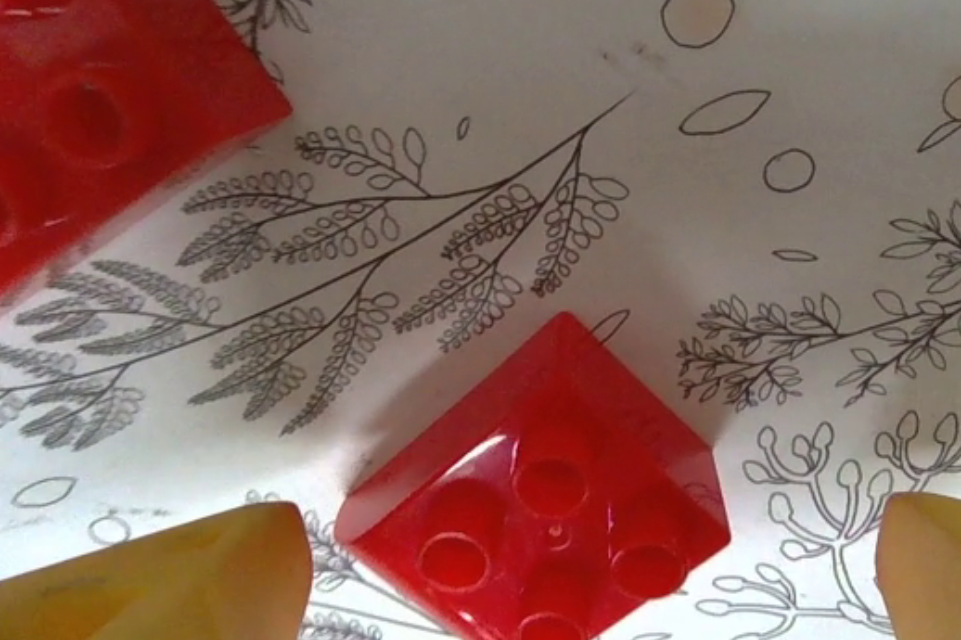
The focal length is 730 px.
If the larger red brick at (89, 58)'s image x-coordinate (increasing rightward) were mistakenly reported using the small red brick at (535, 511)'s, would the value be too small or too large?
Too large
A person stands in front of the camera, facing it. Which of their hands, left or right, is farther from the larger red brick at (89, 58)?
Left
